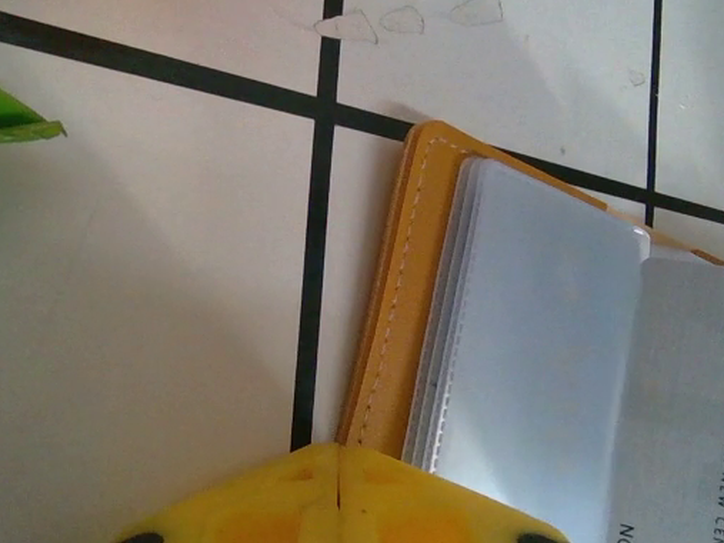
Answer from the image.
I'd like the distance from the camera to the spot at <421, 333>. No need to be exact. Spell it out.
one hundred one millimetres
I need to know if the spot at <489, 183> is closer than 58 millimetres to the camera.
no
Tell me the distance between the camera and the spot at <384, 313>. No need to be exact. Spell it out.
ninety-nine millimetres
Answer this for the image: the spot at <717, 350> closer to the camera than the spot at <30, 325>?
no
how far away is the spot at <30, 325> from the spot at <486, 366>
No need to be exact. Spell it out.
seventy-three millimetres
Depth of the spot at <486, 366> from the viewer? No need to be exact. Spell it out.
one hundred two millimetres
